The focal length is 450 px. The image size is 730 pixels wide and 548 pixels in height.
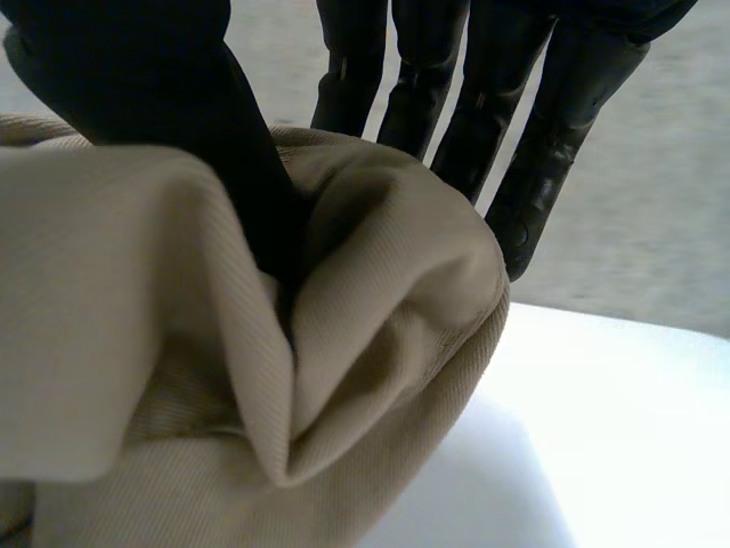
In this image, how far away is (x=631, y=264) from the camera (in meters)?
0.483

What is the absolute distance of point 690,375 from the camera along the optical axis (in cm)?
35.2

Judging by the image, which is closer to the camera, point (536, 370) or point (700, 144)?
point (536, 370)

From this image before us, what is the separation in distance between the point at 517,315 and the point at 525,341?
0.236 feet

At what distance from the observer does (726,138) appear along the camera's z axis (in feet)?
1.452

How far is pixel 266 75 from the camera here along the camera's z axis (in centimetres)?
50.5

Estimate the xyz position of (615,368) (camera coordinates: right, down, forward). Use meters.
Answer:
(0.197, 0.076, 0.346)

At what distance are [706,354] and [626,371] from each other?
128 mm

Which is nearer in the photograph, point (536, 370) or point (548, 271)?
point (536, 370)

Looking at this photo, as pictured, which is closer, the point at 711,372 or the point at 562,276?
the point at 711,372

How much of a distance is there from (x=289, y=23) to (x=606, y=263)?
0.434 m

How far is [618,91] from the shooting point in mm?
450

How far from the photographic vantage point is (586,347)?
38.3cm

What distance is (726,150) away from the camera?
1.458 ft

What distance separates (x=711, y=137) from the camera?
17.50 inches

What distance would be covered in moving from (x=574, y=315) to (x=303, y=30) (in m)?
0.423

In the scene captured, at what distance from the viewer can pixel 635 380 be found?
1.081 feet

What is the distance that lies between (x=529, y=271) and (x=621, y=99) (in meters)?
0.196

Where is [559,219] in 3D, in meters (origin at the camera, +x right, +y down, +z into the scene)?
(0.215, -0.055, 0.486)

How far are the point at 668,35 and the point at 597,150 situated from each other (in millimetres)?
120

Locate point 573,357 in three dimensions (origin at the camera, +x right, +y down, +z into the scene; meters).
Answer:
(0.169, 0.070, 0.356)
